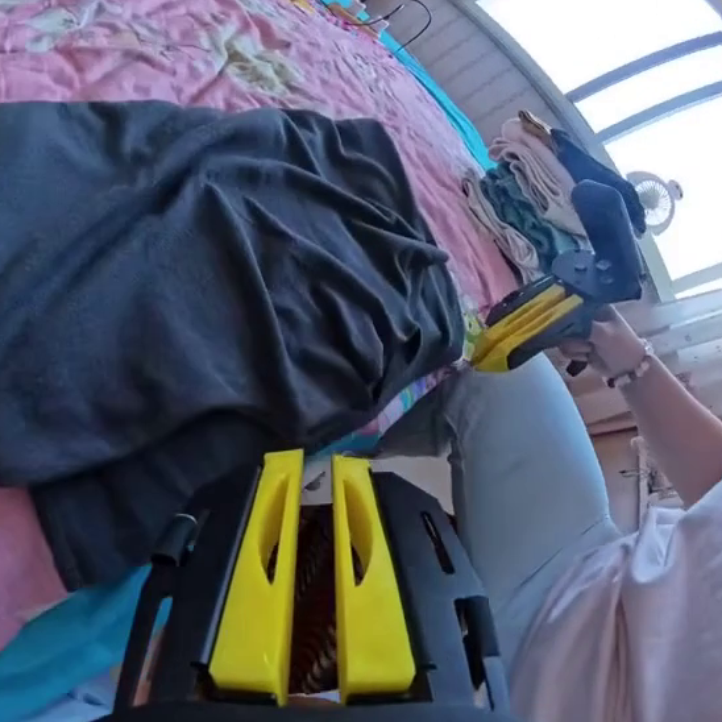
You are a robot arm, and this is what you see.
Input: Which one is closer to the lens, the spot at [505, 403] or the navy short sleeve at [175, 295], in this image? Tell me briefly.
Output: The navy short sleeve at [175, 295], I think.
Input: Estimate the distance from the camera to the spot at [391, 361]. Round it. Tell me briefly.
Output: Approximately 35 cm.
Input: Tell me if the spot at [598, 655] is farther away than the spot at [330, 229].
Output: No
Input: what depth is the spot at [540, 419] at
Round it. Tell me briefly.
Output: Close to 43 cm.
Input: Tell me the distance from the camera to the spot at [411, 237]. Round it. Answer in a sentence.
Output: The camera is 42 cm from the spot at [411, 237].
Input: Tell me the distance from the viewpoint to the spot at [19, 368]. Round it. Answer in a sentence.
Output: It's about 13 cm away.
